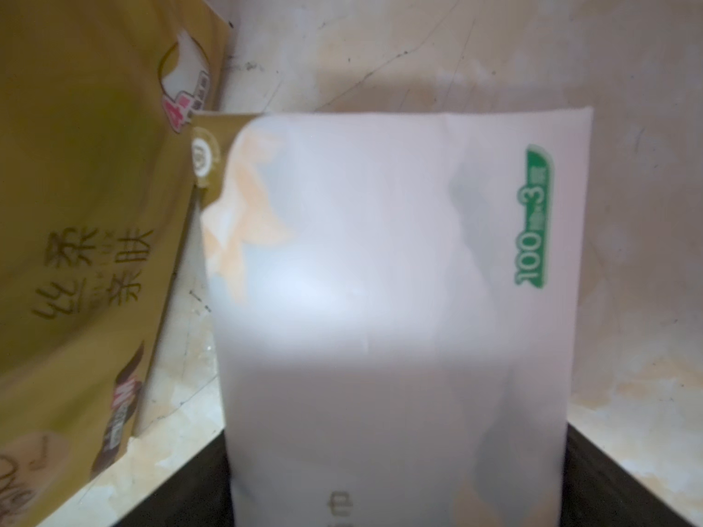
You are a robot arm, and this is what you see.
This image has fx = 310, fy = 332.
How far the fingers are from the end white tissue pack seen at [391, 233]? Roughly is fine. Something like 7 cm.
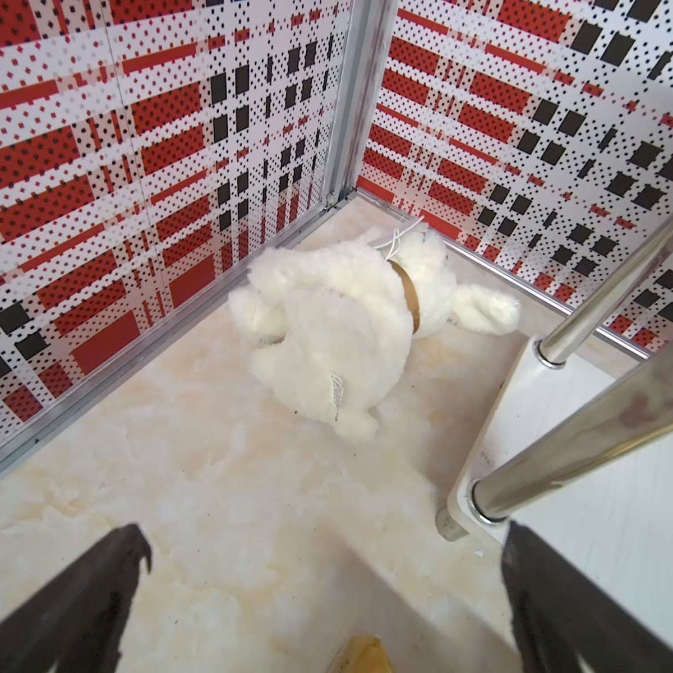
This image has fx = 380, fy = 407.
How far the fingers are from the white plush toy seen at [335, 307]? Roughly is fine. Something like 20 cm.
